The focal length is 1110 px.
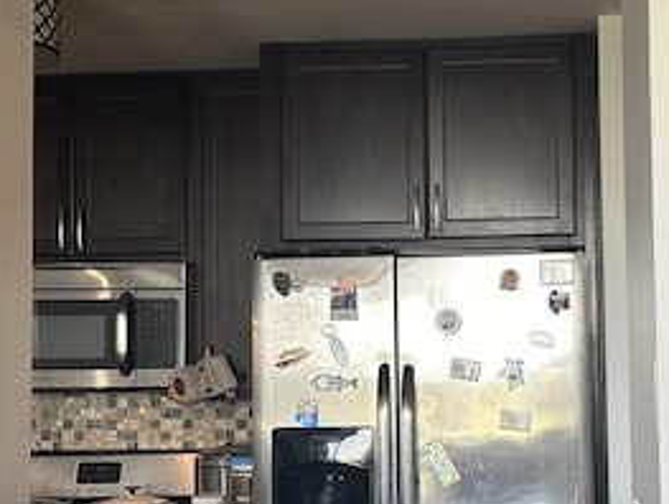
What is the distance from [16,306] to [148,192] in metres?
1.50

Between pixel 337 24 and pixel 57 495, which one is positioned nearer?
pixel 337 24

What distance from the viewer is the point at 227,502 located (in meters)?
3.55

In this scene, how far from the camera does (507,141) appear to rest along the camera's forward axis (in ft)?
10.4

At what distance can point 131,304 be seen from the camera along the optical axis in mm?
3660

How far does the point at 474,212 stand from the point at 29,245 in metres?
1.33

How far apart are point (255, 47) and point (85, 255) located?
91cm

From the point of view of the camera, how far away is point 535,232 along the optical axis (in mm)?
3130

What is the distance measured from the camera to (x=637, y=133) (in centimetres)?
169

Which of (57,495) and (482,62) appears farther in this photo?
(57,495)

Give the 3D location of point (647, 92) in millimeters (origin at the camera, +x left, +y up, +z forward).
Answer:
(-446, 227, 1558)

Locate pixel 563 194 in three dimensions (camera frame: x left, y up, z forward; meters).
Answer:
(-0.65, 0.16, 3.12)

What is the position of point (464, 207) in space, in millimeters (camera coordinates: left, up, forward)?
(-374, 127, 3178)

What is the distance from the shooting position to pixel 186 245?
145 inches

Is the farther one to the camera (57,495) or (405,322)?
(57,495)

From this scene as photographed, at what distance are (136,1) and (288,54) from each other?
1.67 feet

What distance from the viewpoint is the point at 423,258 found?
3086mm

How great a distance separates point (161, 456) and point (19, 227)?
172 centimetres

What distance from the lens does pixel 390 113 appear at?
10.6 ft

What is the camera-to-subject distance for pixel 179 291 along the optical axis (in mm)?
3641

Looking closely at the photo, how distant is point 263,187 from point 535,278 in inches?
32.5
